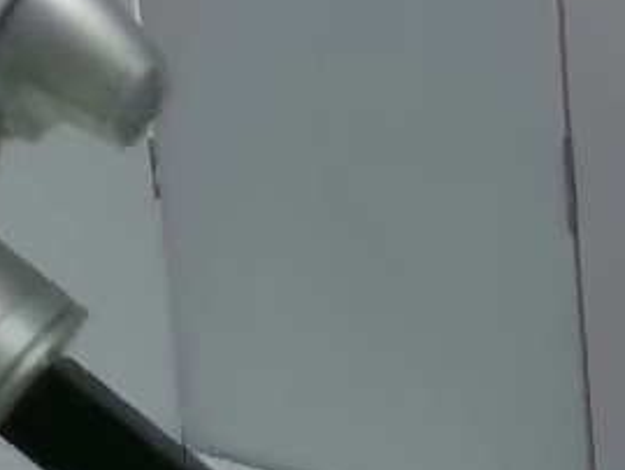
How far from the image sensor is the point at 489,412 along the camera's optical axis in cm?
74.1

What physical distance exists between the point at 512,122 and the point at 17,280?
36.2 cm

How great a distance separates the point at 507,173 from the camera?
70.2 centimetres

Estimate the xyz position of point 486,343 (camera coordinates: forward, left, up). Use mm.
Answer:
(734, -91, -57)

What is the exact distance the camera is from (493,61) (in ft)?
2.290

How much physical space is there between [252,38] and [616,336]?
12.32 inches

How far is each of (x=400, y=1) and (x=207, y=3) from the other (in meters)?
0.184

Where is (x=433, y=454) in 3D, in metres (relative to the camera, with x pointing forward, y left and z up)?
(0.784, -0.068, -0.123)

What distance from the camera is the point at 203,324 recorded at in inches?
37.75

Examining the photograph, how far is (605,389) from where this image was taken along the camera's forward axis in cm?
67.3

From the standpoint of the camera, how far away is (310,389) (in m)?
0.869

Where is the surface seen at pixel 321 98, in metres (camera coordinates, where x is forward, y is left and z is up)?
(0.812, -0.005, 0.078)

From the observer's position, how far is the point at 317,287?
2.771ft

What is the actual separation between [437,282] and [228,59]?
218 millimetres

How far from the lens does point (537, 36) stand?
672 mm

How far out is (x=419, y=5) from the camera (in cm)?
73.3
